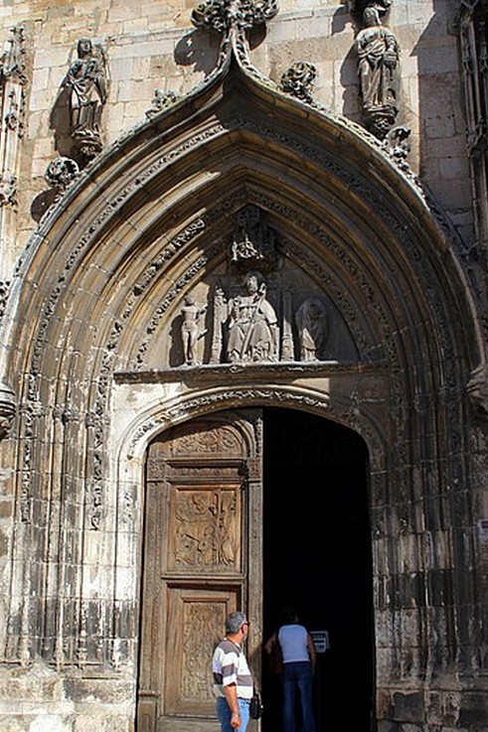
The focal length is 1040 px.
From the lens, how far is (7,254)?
9236 mm

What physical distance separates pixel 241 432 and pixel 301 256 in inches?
66.5

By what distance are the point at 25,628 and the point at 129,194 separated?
150 inches

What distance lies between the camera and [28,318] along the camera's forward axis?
357 inches

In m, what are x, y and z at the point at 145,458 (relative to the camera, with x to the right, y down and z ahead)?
(-0.88, 0.83, 9.40)

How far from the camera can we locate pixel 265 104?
9128 millimetres

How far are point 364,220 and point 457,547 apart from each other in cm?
288

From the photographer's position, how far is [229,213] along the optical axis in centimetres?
966

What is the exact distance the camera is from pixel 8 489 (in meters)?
8.78

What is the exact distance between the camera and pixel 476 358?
26.0 feet

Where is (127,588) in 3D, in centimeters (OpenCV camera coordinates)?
(-100, 191, 902)

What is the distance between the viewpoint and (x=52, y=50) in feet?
32.8

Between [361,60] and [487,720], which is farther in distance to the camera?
[361,60]

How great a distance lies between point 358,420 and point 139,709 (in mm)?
3037

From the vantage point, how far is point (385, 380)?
29.0ft

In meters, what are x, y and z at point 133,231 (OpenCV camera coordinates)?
(-1.00, -1.21, 9.40)

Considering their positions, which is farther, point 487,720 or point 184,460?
point 184,460

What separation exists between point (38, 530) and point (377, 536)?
2809 mm

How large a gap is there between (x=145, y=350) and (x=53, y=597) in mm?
2352

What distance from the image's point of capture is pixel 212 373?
9.26 m

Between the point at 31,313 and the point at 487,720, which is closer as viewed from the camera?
the point at 487,720
